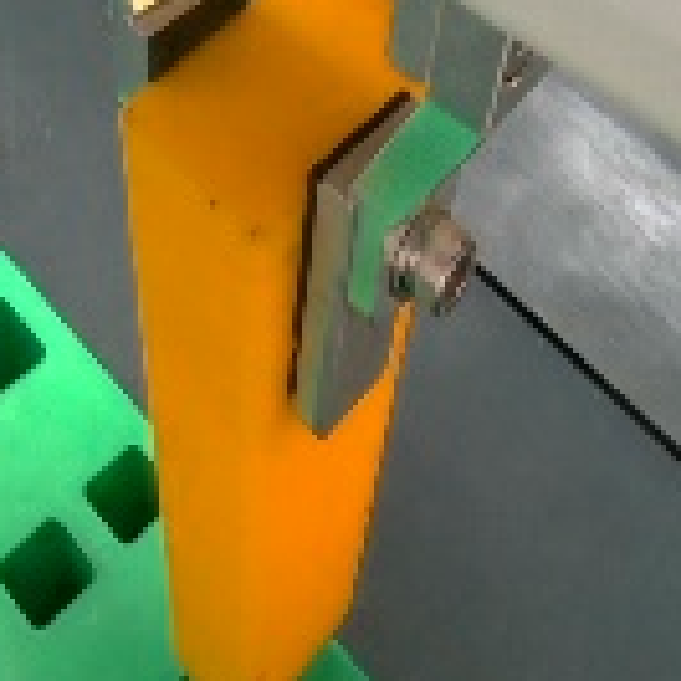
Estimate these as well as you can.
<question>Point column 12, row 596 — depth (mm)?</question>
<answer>Roughly 278 mm</answer>
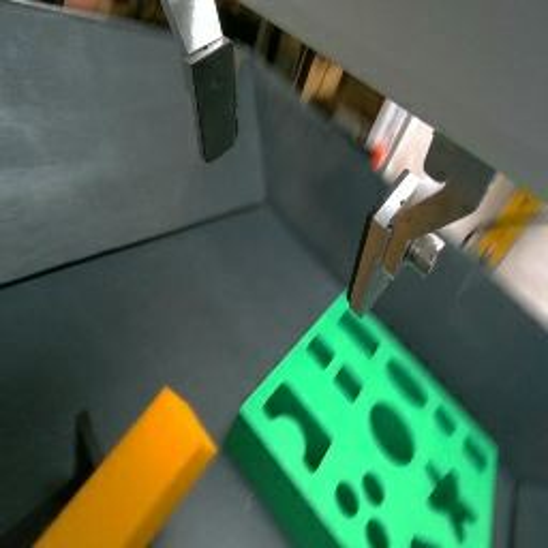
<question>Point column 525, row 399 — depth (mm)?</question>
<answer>Roughly 438 mm</answer>
